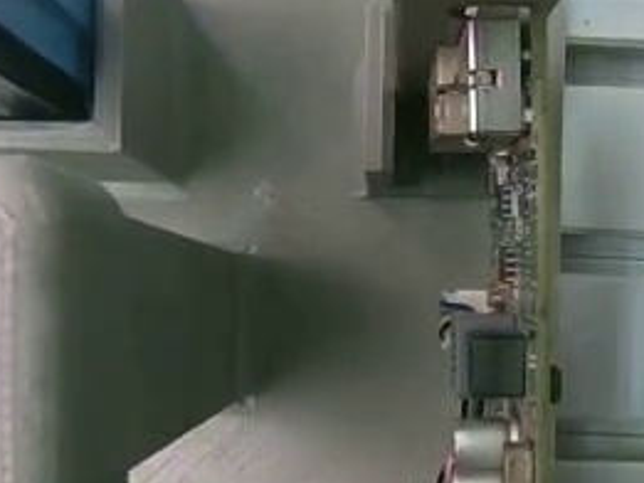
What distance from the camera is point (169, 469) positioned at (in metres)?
0.197

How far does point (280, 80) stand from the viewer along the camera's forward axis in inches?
7.92

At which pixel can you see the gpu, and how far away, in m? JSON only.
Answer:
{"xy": [514, 306], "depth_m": 0.129}

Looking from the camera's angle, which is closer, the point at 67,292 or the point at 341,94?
the point at 67,292

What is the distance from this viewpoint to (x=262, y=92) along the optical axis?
201 mm

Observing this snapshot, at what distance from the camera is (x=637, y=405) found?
7.72 inches

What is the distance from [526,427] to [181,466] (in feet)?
0.315

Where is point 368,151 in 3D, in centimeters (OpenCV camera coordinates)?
(0.8, -1.4, 15.7)

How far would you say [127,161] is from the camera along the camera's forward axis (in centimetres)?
17.0

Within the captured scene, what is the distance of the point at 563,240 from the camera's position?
0.659 ft

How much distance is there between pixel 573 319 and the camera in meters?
0.199

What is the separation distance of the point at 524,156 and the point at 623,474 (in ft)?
0.341

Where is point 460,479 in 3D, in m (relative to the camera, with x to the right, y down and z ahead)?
(0.019, 0.033, 0.130)

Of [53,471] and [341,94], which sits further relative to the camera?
[341,94]

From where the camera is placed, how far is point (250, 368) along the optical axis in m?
0.197

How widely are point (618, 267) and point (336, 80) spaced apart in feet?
0.228

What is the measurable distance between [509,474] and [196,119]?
0.351ft
